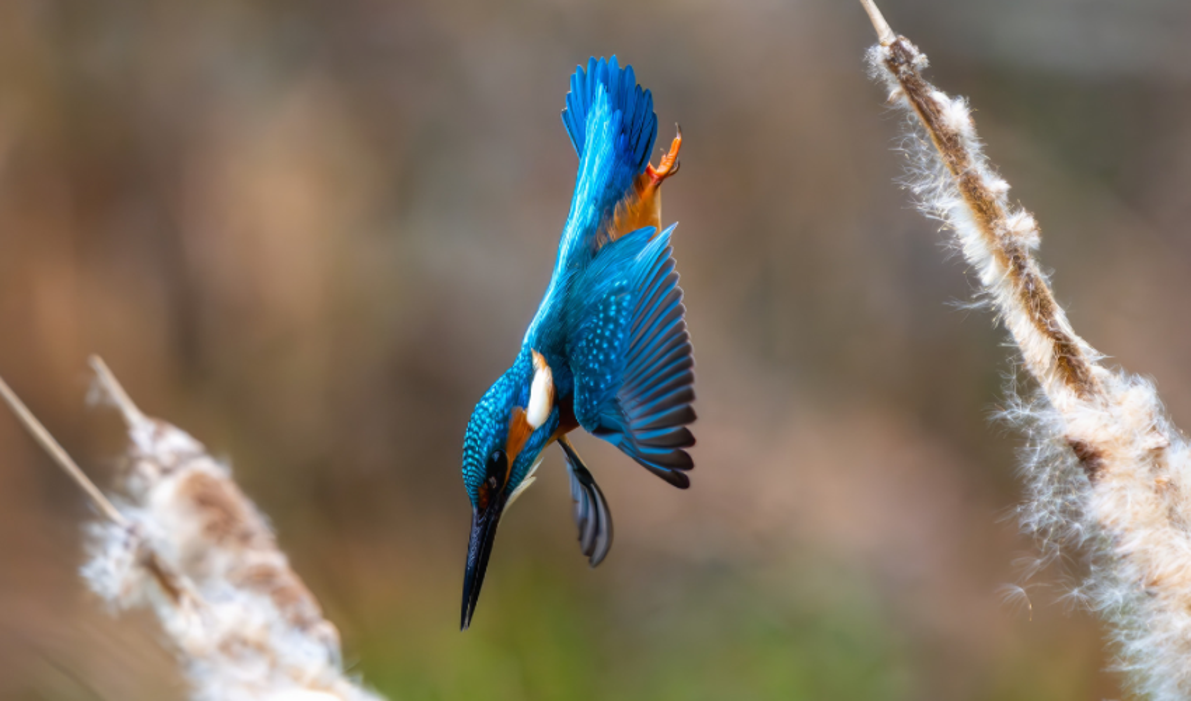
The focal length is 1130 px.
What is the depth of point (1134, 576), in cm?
32.0
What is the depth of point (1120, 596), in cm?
32.3
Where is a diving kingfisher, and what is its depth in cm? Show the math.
Position in the image: (591, 330)
Edge pixels: (465, 628), (646, 90)
Size in the image = sqrt((646 - 465)^2 + (628 - 90)^2) = 568 px
Physical size: about 16.0 cm
Distance from the camera = focal length * physical size / size in the image = 1130 * 16.0 / 568 = 31.8 cm
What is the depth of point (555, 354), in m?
0.33
